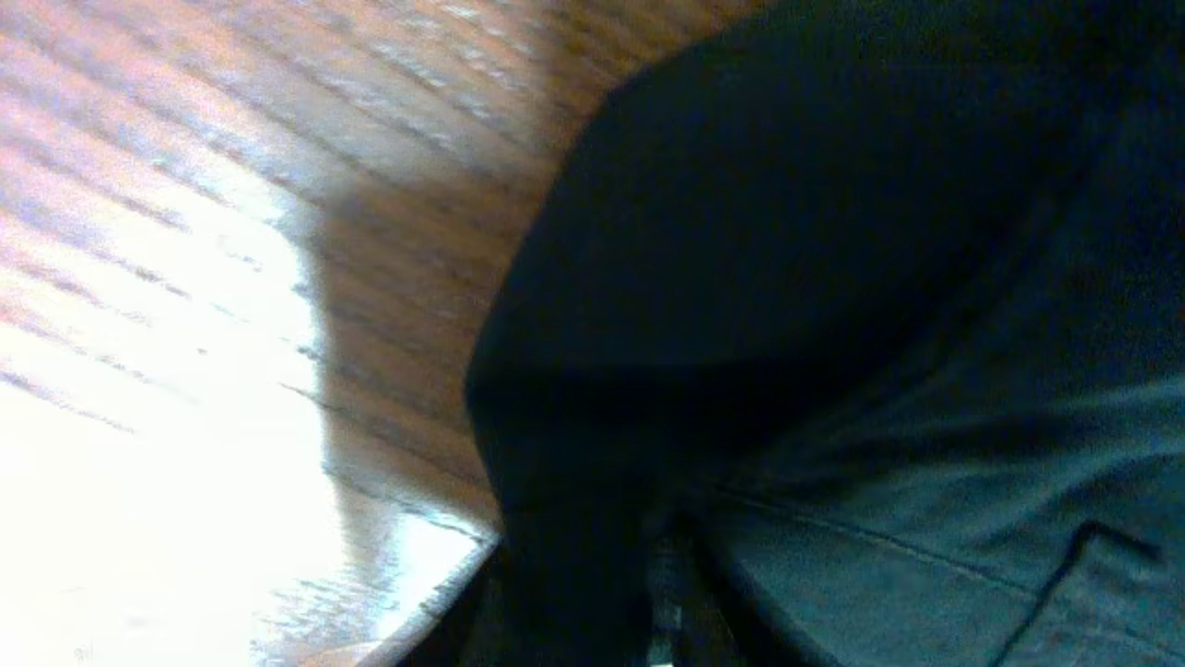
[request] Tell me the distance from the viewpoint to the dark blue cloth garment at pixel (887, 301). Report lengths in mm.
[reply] 87 mm
